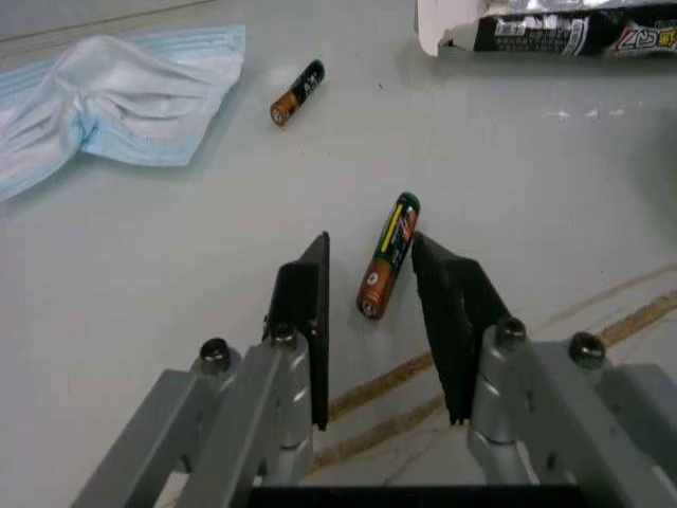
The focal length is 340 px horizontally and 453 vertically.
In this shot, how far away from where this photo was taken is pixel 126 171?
0.16 metres

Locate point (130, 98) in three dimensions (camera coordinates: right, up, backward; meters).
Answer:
(-0.122, 0.071, -0.200)

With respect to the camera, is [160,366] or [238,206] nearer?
[160,366]

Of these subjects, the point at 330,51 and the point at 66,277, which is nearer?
the point at 66,277

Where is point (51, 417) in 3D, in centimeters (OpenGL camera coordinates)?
(-9.0, -3.7, -10.6)

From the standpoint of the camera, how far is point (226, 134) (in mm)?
172

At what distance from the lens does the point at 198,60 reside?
0.700 ft

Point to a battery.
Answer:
(387, 255)

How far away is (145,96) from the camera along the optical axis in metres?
0.20

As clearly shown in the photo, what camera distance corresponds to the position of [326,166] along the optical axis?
15.6 cm

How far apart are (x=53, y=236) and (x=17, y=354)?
4.3 centimetres

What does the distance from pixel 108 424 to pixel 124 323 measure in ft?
0.09

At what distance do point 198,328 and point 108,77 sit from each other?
6.82 inches

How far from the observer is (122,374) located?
11.3 centimetres

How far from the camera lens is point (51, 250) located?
0.14 m

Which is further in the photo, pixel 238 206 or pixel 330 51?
pixel 330 51

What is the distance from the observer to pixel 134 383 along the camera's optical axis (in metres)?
0.11

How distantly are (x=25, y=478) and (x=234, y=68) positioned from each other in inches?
6.71
